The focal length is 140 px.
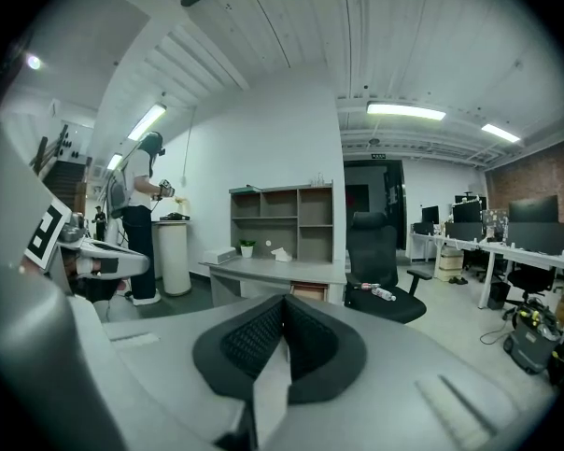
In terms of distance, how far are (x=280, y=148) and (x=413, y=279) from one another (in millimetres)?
1539

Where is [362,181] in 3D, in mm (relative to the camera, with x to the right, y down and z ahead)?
(2121, -1165, 3321)

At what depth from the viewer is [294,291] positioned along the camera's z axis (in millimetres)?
771

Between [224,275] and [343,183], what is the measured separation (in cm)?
109.4

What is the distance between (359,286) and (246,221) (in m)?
1.052

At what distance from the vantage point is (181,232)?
47.49 inches

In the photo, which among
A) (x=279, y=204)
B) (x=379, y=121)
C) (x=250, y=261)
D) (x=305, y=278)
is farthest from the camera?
(x=379, y=121)

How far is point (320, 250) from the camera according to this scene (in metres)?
1.071

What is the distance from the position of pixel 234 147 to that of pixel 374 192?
3.475 m

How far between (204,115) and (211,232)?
164.0cm

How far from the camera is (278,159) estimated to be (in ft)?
3.812

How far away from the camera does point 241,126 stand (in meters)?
1.294

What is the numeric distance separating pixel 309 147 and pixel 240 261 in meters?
1.071

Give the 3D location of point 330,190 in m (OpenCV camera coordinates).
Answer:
(0.356, -0.264, 0.997)

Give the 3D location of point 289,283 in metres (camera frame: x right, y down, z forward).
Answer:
(0.038, 0.325, 0.755)

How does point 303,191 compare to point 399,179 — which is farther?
point 399,179

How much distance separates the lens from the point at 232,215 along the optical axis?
1231 millimetres

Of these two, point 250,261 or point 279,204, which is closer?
point 250,261

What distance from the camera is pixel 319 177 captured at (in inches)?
39.70

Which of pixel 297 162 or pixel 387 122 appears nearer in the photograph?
pixel 297 162

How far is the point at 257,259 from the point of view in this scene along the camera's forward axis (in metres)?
1.102

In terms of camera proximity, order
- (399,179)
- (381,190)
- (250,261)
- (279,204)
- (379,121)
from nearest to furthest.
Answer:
(250,261)
(279,204)
(379,121)
(399,179)
(381,190)

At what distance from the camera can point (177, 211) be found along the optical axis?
154.5 centimetres
